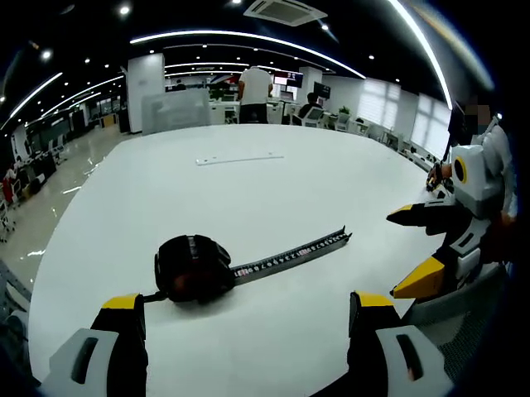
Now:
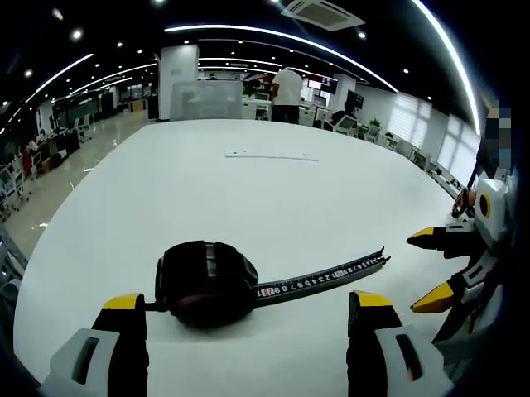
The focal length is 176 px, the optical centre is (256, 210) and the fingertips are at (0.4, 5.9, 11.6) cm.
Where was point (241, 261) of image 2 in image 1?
[214, 246]
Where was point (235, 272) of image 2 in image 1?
[212, 254]
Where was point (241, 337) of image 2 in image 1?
[225, 312]
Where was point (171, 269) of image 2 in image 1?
[165, 258]
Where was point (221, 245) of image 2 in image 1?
[199, 236]
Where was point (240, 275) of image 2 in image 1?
[215, 256]
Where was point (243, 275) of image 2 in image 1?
[217, 256]
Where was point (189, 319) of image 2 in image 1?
[182, 302]
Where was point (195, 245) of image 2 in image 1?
[180, 238]
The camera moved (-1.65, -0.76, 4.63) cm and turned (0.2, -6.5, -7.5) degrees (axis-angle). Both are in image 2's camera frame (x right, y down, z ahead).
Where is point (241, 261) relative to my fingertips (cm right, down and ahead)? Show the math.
Match in image 1: (214, 246)
Lens distortion: small
Corrected for the turn = (214, 246) rotated by (-0.2, 6.5, 7.5) degrees = (230, 241)
Parallax in y = 241 - 261 = -20 px
Pixels from centre = 241 - 210 = 31 px
Depth = (focal length * move down - pixels from centre * move ahead) / parallax = (176 * (-0.76) - 31 * 4.63) / (-20) = (-133.76 - 143.53) / (-20) = -277.29 / (-20) = 13.9 cm
Right of the camera ≈ -1.3 cm
Down from the camera ≈ 4.2 cm
From the fingertips = (right, down, depth) - fingertips = (-1.3, 4.2, 13.9) - (0.4, 5.9, 11.6) = (-1.7, -1.7, 2.3) cm
Between the fingers? no
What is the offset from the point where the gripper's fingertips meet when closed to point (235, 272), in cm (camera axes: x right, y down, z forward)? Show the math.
Match in image 1: (212, 254)
Lens distortion: small
Corrected for the turn = (212, 254) rotated by (-0.2, 6.5, 7.5) degrees = (227, 249)
Parallax in y = 249 - 272 = -23 px
Pixels from centre = 249 - 210 = 39 px
Depth = (focal length * move down - pixels from centre * move ahead) / parallax = (176 * (-0.76) - 39 * 4.63) / (-23) = (-133.76 - 180.57) / (-23) = -314.33 / (-23) = 13.7 cm
Right of the camera ≈ -1.7 cm
Down from the camera ≈ 5.1 cm
From the fingertips = (right, down, depth) - fingertips = (-1.7, 5.1, 13.7) - (0.4, 5.9, 11.6) = (-2.1, -0.8, 2.1) cm
Between the fingers? no
